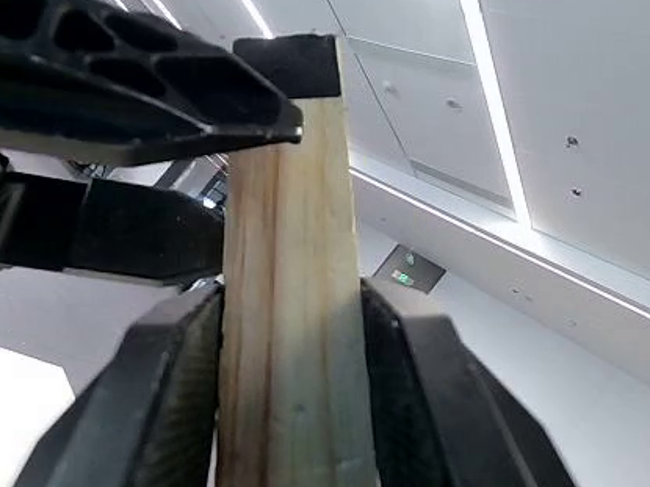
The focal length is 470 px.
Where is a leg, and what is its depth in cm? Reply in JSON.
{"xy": [281, 390], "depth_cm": 8.6}
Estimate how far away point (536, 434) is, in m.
0.06
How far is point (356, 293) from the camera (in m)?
0.09
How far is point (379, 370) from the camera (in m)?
0.09
